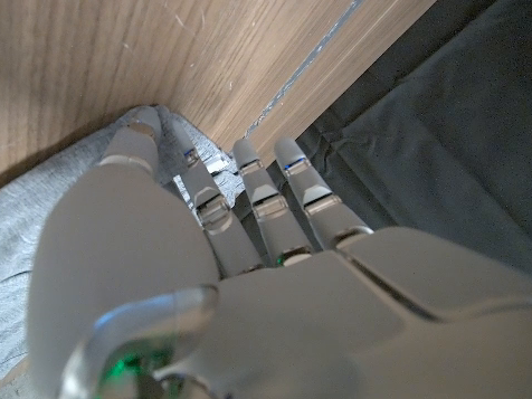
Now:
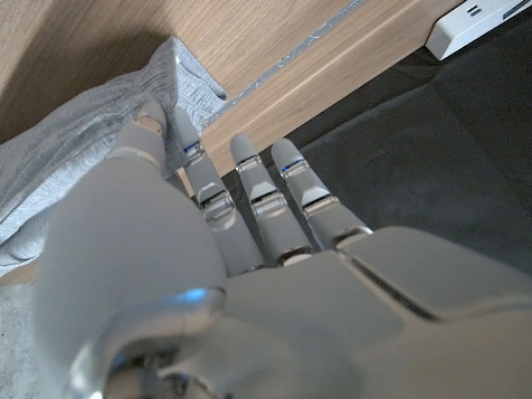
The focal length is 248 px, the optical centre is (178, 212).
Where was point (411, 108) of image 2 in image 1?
out of view
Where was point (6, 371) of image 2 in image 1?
out of view
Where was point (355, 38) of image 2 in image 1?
out of view
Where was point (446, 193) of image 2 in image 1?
out of view
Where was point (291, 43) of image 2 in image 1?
out of view
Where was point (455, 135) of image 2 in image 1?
out of view
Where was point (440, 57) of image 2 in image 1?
out of view
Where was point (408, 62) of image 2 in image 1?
out of view
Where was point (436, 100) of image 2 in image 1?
out of view
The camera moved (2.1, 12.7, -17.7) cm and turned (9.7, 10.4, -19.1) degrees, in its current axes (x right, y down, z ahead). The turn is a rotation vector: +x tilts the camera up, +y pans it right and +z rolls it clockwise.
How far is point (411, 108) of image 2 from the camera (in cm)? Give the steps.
Same point in image 1: out of view, so can't triangulate
Estimated depth ≈ 51.4 cm
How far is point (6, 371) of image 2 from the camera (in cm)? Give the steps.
Same point in image 1: out of view, so can't triangulate
Estimated depth ≈ 81.8 cm
